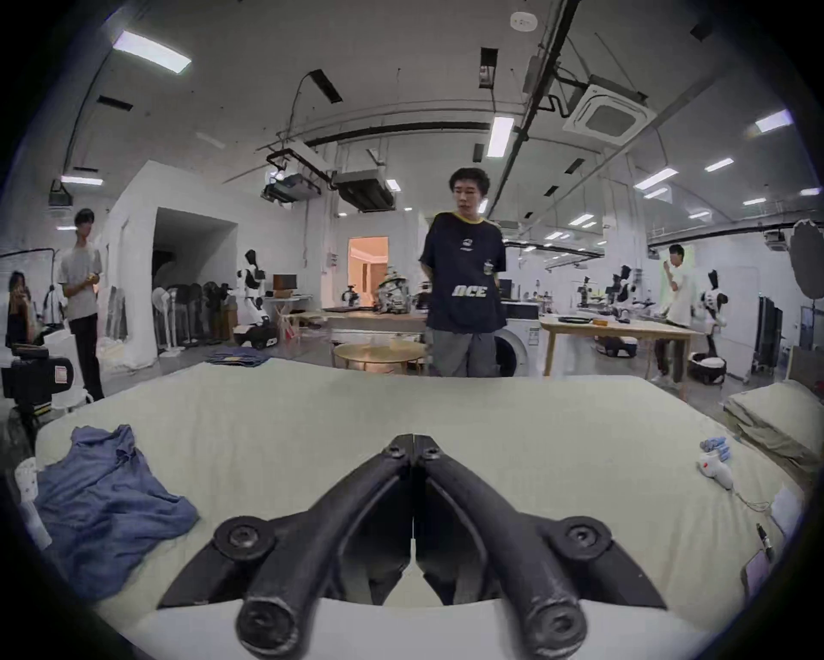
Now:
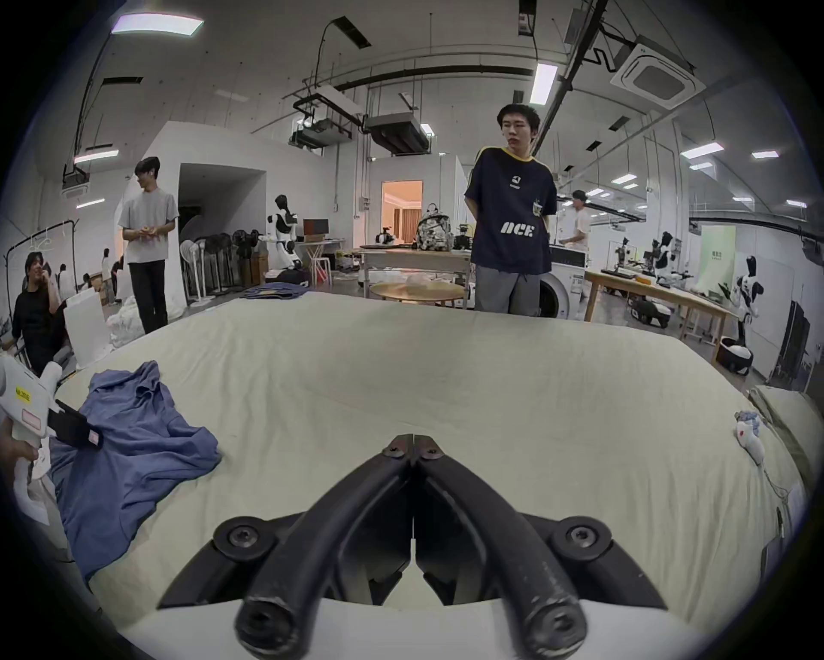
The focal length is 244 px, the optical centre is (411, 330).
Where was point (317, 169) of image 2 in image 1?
[287, 223]
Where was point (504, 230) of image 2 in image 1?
[456, 293]
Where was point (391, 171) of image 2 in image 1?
[357, 227]
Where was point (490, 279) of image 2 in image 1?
[445, 341]
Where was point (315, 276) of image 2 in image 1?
[283, 332]
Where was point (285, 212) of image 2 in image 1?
[254, 267]
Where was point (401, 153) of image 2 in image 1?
[367, 209]
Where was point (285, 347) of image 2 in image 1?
[246, 421]
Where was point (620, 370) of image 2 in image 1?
[568, 425]
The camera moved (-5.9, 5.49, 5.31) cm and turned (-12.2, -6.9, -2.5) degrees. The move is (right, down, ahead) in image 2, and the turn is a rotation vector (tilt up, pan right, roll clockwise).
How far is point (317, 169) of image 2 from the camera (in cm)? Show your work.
In image 1: (287, 223)
Lens distortion: too large to triangulate
Depth by eye: about 484.3 cm
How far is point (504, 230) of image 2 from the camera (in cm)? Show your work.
In image 1: (456, 293)
Lens distortion: too large to triangulate
Depth by eye: about 102.9 cm
